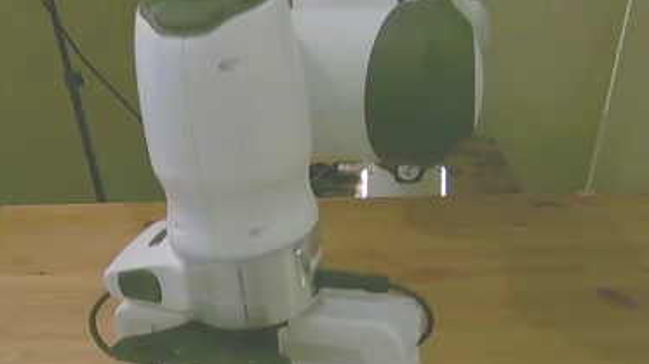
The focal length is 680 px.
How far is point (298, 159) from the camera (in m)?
0.348
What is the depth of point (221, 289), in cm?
36.5
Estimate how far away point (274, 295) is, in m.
0.370
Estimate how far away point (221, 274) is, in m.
0.360
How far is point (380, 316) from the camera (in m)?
0.382
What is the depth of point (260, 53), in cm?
31.2
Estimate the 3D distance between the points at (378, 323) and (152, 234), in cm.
15.6
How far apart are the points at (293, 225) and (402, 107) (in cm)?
8.9
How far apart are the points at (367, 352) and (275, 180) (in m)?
0.117
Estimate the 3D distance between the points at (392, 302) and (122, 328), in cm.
17.9
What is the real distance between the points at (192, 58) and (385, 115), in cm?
11.9
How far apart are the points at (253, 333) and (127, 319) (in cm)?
9.3
